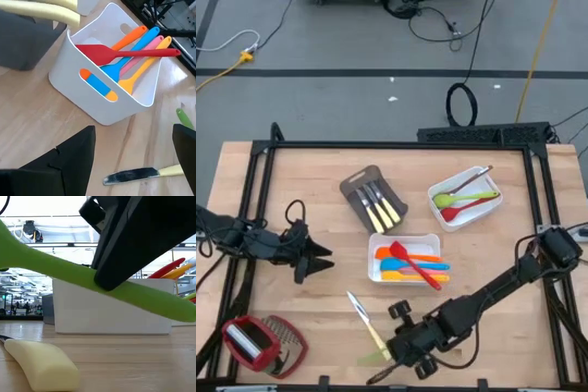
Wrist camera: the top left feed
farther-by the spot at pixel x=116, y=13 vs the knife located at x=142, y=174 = 7.6 cm.
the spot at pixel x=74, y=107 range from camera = 25.7 cm.
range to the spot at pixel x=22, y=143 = 19.4 cm.
